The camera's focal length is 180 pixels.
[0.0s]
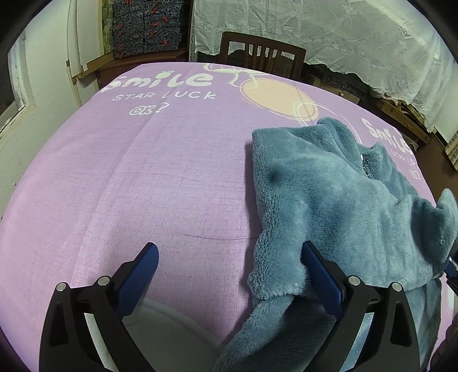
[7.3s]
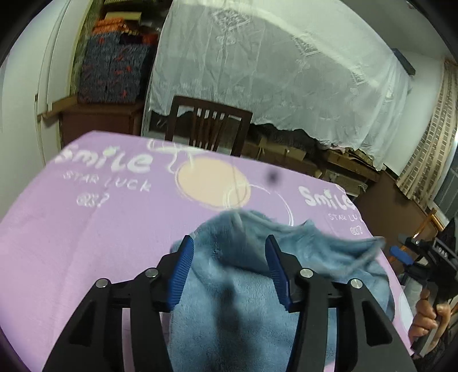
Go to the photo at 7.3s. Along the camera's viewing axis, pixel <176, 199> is 0.28 m out.
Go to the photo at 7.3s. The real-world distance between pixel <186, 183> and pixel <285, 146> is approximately 0.92 m.
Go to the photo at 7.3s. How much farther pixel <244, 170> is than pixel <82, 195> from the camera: 0.21 m.
